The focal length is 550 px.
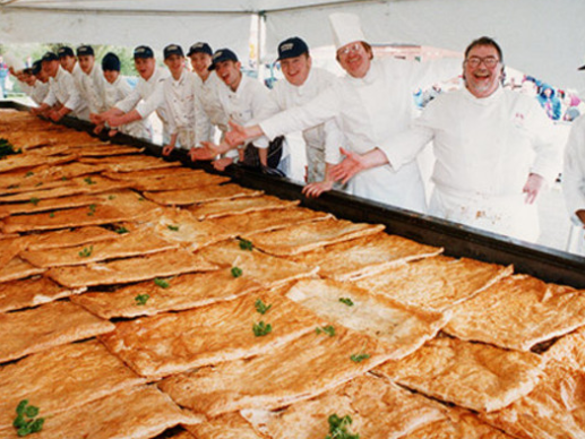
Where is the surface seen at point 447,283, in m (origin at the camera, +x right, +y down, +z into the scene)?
(0.68, 0.28, 2.42)

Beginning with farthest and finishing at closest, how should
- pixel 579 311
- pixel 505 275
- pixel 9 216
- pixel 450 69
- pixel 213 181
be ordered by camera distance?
pixel 450 69, pixel 213 181, pixel 9 216, pixel 505 275, pixel 579 311

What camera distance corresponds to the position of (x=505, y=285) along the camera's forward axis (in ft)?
7.81

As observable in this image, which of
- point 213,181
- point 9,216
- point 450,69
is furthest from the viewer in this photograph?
point 450,69

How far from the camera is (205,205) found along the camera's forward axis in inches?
143

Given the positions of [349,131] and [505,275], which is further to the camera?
[349,131]

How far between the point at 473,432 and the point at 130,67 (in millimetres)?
34992

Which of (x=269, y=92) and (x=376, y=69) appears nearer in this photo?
(x=376, y=69)

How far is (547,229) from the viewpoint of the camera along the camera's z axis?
7.42 m

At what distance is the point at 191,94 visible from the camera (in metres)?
6.84

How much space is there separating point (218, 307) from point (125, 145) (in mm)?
3955

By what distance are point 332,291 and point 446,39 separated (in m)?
4.29

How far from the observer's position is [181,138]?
7.40m

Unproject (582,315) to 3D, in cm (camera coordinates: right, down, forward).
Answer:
(107, 35, 204)

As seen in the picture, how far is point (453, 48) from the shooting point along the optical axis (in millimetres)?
5732

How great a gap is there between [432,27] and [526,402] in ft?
16.4

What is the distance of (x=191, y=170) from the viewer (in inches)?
182

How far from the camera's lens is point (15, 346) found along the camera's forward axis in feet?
5.99

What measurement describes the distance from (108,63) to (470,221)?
576cm

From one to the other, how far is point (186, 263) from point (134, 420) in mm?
1174

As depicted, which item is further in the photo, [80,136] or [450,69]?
[80,136]

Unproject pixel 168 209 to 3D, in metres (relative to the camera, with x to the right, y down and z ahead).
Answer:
(-0.79, -0.06, 3.47)

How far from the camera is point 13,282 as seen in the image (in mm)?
2376
